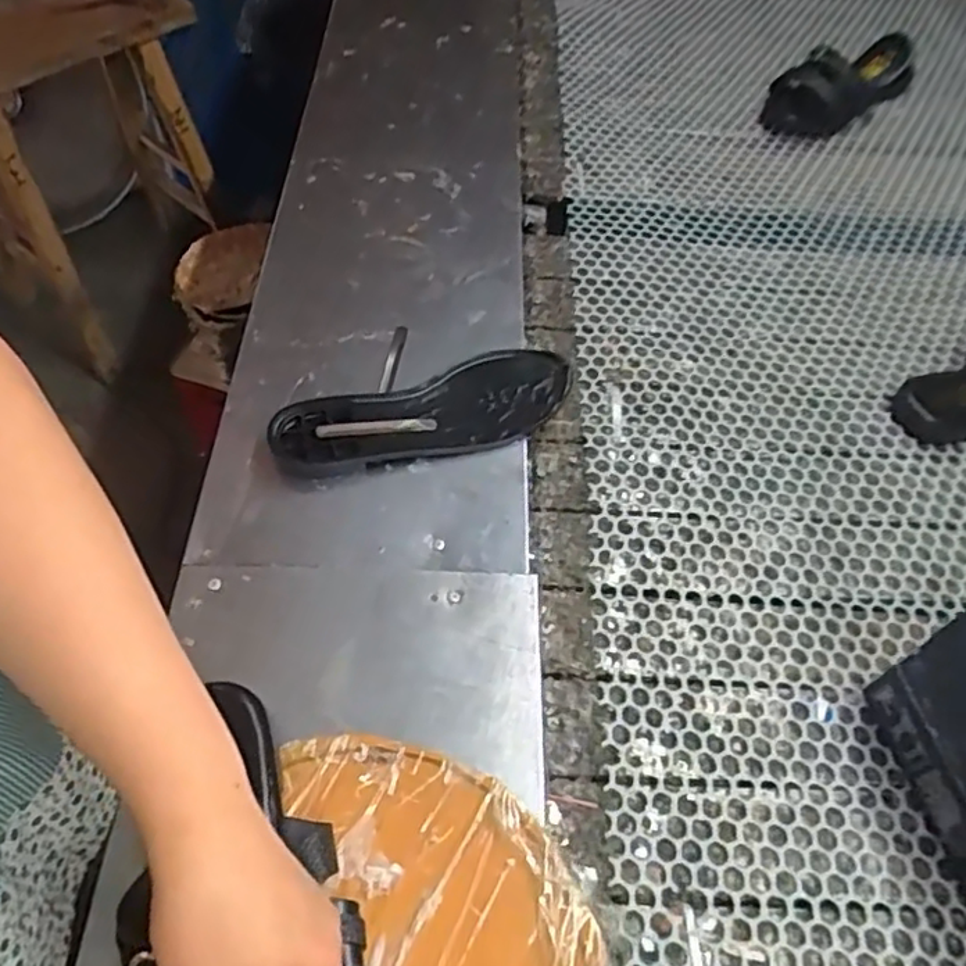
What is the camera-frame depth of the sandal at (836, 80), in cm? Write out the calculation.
Opposite edges: (763, 128), (910, 39)
True size across the view ≈ 20.6 cm
Size in the image = √((910 − 763)² + (128 − 39)²) = 172 px
Focal length ≈ 780 px
Distance from the camera = focal length × true size / size in the image = 780 × 20.6 / 172 = 93.4 cm
